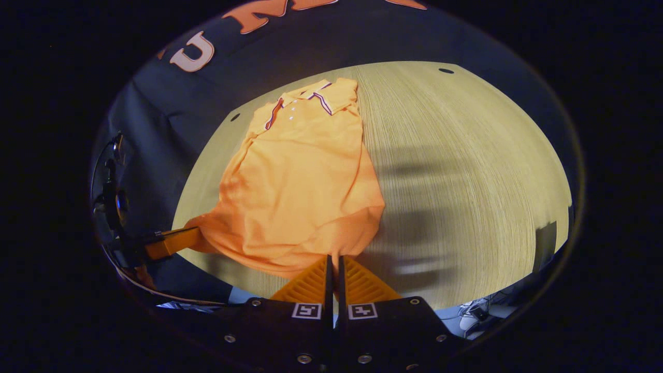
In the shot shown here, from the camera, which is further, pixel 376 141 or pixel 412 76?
pixel 412 76

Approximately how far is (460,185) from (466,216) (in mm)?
43

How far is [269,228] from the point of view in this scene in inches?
7.91

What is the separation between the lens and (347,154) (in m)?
0.222

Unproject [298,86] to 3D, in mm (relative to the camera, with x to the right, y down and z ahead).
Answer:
(-125, -427, 479)

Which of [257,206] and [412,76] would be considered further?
[412,76]

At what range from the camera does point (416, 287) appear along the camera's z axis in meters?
0.121

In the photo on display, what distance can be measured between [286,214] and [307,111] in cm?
26.6

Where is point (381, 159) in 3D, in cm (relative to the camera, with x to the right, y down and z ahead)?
(6.4, -4.6, 20.7)

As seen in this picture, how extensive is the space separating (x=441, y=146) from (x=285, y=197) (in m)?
0.229

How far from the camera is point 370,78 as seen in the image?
0.349 metres

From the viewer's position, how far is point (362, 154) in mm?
216

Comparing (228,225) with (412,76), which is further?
(412,76)

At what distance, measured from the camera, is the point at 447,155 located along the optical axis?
0.176 m

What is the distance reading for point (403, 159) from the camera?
0.644 ft

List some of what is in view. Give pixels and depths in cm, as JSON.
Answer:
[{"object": "table", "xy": [466, 171], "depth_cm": 15.6}, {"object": "shirt", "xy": [300, 181], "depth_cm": 22.3}]

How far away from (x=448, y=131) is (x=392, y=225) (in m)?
0.182

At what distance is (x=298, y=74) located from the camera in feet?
1.628
